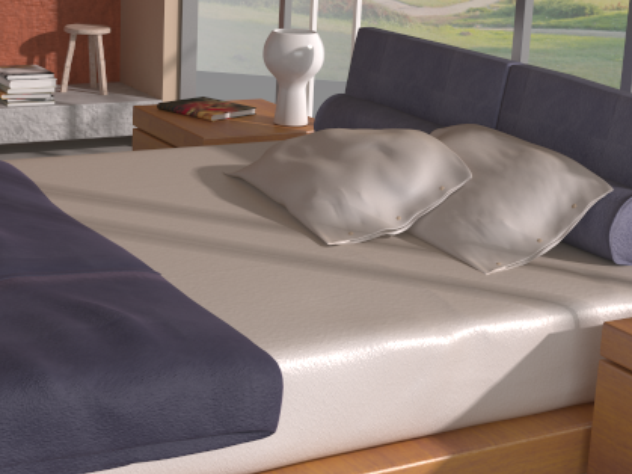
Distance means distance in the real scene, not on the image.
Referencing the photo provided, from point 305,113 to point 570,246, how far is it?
5.33 feet

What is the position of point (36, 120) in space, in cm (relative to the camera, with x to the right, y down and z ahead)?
(-137, -58, 655)

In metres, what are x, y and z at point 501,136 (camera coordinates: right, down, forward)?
(0.51, -0.28, 3.69)

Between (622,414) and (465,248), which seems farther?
(465,248)

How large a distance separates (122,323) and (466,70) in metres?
1.81

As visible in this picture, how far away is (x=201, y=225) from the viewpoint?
350 cm

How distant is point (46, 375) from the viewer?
2388 mm

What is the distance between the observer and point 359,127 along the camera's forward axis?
4226mm

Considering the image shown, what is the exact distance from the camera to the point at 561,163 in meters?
3.45

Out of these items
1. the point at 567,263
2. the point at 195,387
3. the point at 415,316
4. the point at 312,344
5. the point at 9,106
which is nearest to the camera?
the point at 195,387

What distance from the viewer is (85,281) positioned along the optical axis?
294 centimetres

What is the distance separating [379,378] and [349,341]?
0.10 metres

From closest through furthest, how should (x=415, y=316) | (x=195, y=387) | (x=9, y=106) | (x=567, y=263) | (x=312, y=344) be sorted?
(x=195, y=387), (x=312, y=344), (x=415, y=316), (x=567, y=263), (x=9, y=106)

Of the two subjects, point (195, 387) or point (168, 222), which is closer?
point (195, 387)

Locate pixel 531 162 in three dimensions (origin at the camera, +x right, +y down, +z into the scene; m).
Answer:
(0.56, -0.19, 3.47)

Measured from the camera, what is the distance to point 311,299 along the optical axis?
9.74 feet

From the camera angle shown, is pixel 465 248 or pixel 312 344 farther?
pixel 465 248

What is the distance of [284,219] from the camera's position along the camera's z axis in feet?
11.8

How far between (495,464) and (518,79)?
4.47ft

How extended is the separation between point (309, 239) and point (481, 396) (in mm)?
710

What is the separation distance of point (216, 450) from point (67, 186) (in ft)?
4.72

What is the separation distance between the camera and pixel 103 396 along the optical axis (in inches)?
95.3

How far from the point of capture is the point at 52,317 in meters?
2.65
